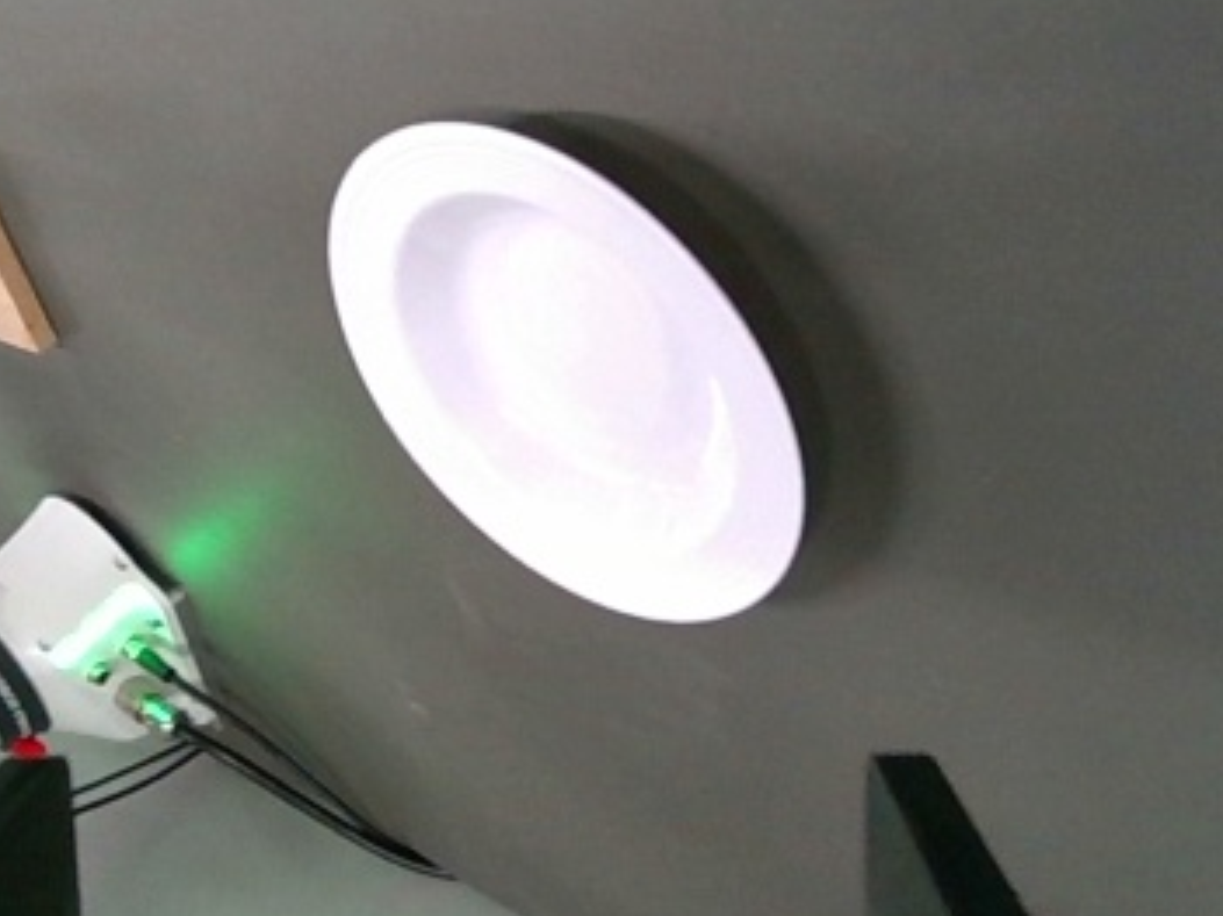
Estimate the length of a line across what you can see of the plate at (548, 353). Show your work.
Actual size ≈ 21.4 cm
Edges: (356, 163), (775, 582)
Apparent size = √((775 − 356)² + (582 − 163)²) = 593 px
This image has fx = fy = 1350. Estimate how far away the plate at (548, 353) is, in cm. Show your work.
Depth = focal length × actual size / apparent size = 1350 × 21.4 / 593 = 48.7 cm
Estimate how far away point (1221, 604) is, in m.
0.401
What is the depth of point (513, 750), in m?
0.775
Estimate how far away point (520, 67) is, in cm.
46.9
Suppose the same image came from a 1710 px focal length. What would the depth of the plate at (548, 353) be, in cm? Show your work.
Depth = focal length × actual size / apparent size = 1710 × 21.4 / 593 = 61.7 cm
